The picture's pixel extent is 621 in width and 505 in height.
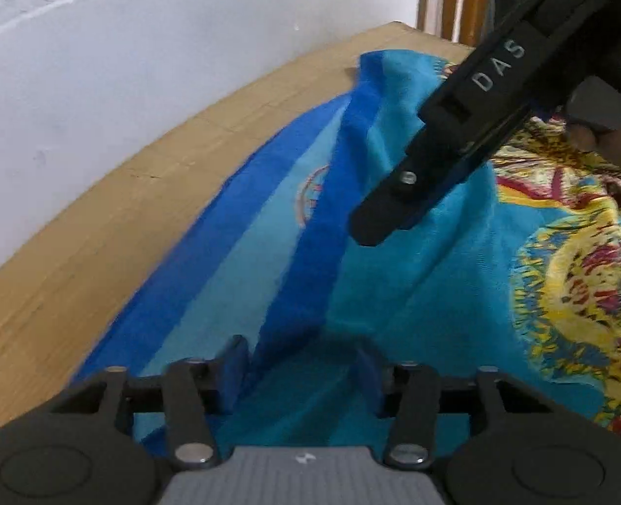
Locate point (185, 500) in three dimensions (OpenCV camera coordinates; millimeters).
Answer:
(-19, 39, 45)

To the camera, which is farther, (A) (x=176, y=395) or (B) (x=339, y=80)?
(B) (x=339, y=80)

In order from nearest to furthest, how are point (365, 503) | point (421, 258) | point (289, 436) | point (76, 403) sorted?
point (365, 503) → point (76, 403) → point (289, 436) → point (421, 258)

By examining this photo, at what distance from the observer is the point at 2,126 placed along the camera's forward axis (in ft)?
0.64

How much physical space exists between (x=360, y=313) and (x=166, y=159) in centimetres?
24.8

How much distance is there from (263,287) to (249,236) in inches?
1.75

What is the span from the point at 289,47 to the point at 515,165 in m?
0.36

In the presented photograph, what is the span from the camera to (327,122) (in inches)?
13.46

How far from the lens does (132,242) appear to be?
0.862 feet

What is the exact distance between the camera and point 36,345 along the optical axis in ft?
0.65

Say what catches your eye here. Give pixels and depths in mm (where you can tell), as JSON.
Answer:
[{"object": "cloth", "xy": [450, 263]}, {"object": "tabletop", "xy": [58, 277], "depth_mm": 238}]

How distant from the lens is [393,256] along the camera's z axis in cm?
22.8

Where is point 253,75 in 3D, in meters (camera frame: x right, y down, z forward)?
(-0.074, -0.233, 0.440)

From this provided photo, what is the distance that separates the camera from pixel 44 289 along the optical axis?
0.23 m

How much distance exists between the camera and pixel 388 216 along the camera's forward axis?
0.15 m

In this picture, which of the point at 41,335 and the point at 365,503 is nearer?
the point at 365,503

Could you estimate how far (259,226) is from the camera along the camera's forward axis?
0.25 meters

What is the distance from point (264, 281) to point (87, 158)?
21.7 centimetres
